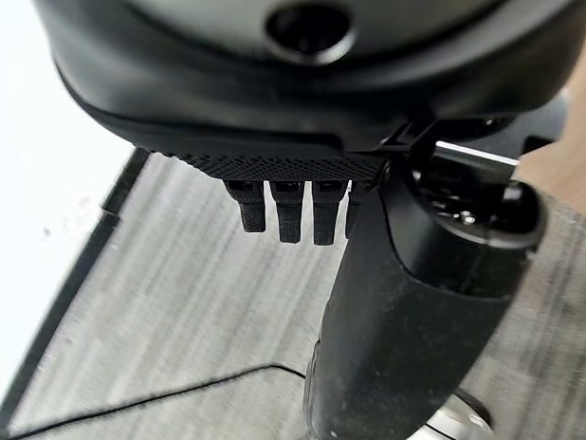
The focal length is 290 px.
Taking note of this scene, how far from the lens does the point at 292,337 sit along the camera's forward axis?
1.874 feet

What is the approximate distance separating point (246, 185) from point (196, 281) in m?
0.576

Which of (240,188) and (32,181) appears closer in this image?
(240,188)

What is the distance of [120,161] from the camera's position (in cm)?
74.9

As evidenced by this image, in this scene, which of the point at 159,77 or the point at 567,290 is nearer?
the point at 159,77

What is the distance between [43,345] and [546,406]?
1.058 metres

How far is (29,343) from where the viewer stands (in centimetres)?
71.0

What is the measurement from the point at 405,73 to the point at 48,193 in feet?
2.649

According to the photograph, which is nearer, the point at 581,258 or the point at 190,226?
the point at 581,258

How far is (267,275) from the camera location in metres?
0.617

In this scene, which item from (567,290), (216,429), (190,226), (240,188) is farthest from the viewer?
(190,226)

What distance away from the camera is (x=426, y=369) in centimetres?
6.0

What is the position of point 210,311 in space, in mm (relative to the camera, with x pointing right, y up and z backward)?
(-181, -201, -632)

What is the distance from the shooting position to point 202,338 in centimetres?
62.3

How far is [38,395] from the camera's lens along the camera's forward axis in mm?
700

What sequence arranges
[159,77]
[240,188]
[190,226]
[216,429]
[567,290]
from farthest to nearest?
[190,226] → [216,429] → [567,290] → [240,188] → [159,77]

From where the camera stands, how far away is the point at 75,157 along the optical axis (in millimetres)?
663

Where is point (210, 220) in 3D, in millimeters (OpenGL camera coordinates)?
(-192, -2, -685)

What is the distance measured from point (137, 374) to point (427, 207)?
77.7 cm

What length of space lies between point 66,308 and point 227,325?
17.05 inches

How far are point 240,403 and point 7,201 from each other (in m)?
0.610

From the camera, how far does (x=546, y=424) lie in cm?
42.0

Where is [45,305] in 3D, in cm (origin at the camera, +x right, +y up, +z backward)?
(-60.0, -20.9, -71.9)
